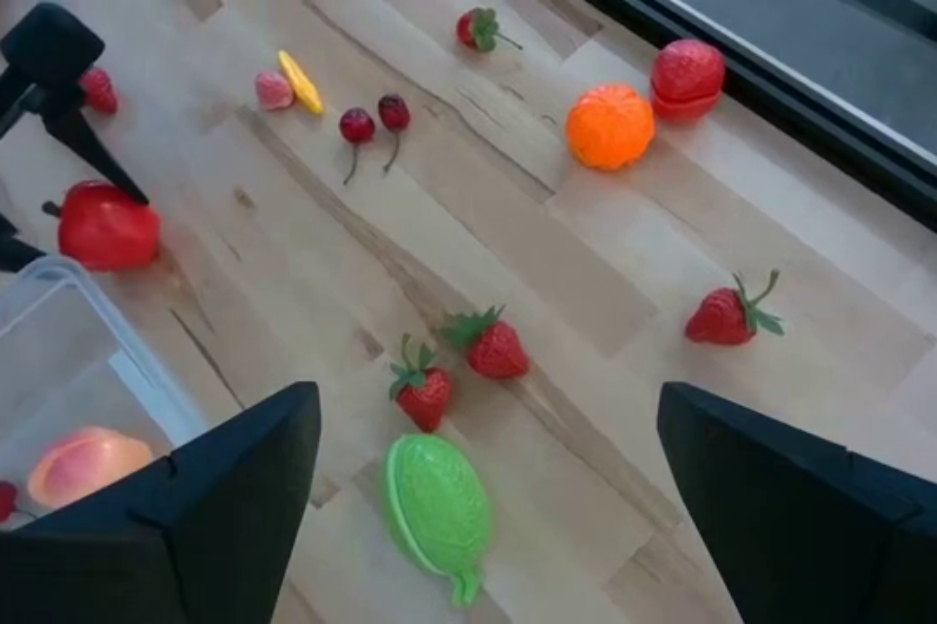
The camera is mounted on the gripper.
Were the lime-green oval fruit near <438, 501> and the orange near <611, 120> swapped, would the camera then see the lime-green oval fruit near <438, 501> to the left or right of the orange near <611, 120>?
right
To drag the red fruit near <726, 319> toward the centre of the photo, which way should it be pulled, left or right?
left
A list of the two items meant to run from left to right was accidentally written right to left. Which item heads that mistaken list, the lime-green oval fruit near <438, 501> or the red fruit near <726, 319>?
the red fruit
With y measured upward from the image's bottom edge, is the y of the red fruit near <726, 319> greater than the y of the orange near <611, 120>?
no
Starting at the middle of the photo, does the path to the orange near <611, 120> head away from or towards the right border?
towards
